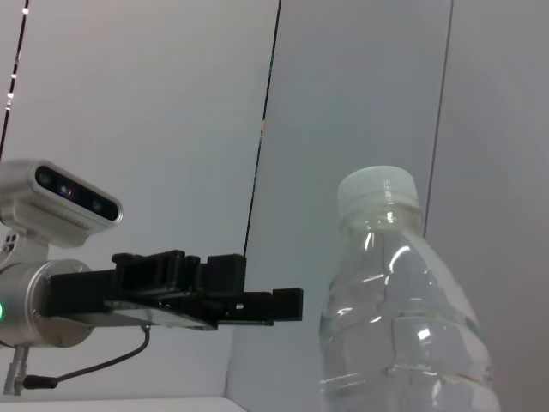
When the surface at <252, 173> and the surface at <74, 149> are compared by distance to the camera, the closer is the surface at <74, 149>.
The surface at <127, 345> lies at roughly 0.832 m from the camera.
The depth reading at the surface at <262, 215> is 0.914 m.
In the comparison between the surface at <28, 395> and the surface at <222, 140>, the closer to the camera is the surface at <28, 395>.
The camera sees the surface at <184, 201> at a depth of 0.876 m.
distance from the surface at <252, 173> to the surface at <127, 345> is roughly 0.358 m
